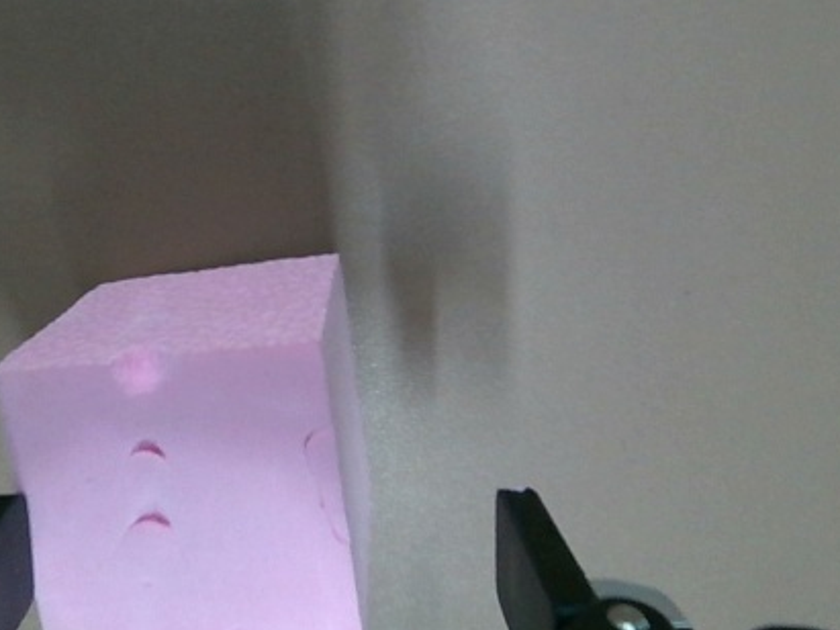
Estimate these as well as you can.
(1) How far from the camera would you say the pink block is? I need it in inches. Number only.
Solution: 5.5
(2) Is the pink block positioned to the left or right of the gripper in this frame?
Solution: left
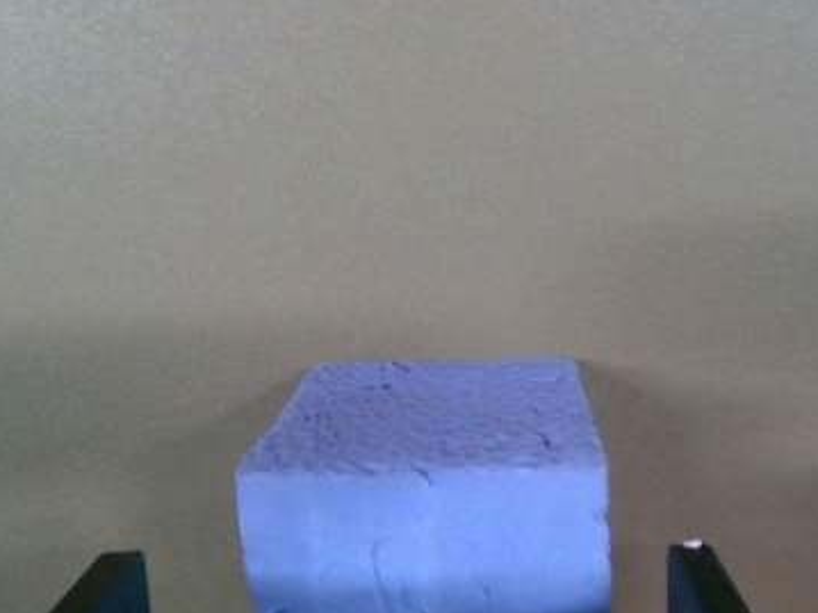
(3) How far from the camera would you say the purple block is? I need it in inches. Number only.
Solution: 5.5
